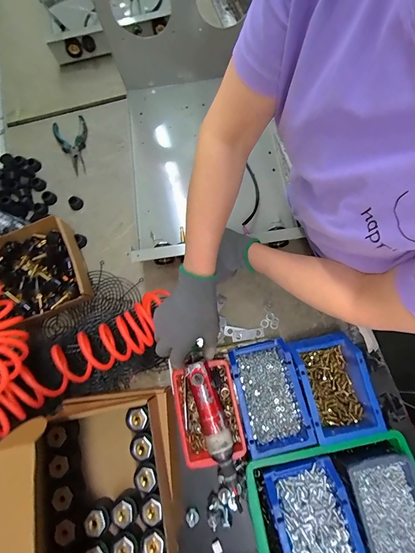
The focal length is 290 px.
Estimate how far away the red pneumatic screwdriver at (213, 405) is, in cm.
44.7
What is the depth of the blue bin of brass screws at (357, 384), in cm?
48.9
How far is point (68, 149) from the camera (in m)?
0.666
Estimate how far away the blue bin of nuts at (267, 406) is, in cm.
48.6
